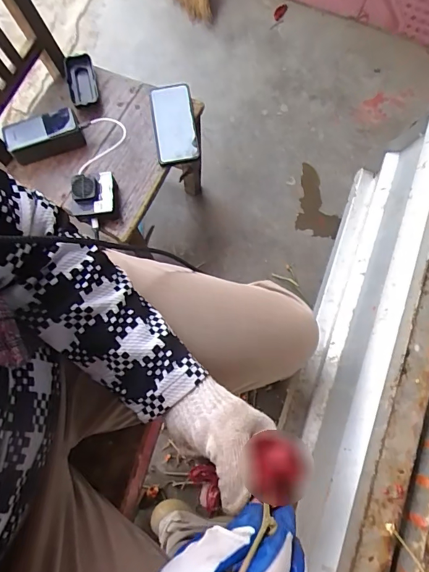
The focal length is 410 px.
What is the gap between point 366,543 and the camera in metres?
0.379

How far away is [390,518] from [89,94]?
2.625 ft

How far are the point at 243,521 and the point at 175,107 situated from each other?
725mm

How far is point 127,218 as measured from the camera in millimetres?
735

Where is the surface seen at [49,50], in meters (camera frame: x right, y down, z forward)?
(-0.280, -0.401, 0.700)

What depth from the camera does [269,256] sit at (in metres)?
1.084

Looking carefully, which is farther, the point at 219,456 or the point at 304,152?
the point at 304,152

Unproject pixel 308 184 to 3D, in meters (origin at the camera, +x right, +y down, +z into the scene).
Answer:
(0.265, -0.286, 1.158)

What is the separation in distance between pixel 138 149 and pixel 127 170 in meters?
0.047

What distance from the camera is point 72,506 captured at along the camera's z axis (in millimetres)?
401

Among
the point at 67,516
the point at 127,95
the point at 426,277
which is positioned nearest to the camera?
the point at 67,516

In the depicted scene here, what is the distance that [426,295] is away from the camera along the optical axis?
17.23 inches

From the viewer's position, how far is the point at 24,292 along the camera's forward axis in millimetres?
337

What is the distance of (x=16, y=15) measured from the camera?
649mm

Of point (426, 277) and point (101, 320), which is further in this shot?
point (426, 277)

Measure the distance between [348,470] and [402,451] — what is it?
0.264ft

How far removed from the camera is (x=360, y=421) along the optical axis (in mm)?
473

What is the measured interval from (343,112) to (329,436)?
1.026 m

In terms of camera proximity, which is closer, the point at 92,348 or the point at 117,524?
the point at 92,348

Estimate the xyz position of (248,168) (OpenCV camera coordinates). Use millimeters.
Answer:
(93, -317, 1114)

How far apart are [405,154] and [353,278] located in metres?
0.233

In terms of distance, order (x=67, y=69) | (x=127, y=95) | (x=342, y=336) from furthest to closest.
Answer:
(x=127, y=95) > (x=67, y=69) > (x=342, y=336)

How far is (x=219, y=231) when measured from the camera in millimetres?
1092
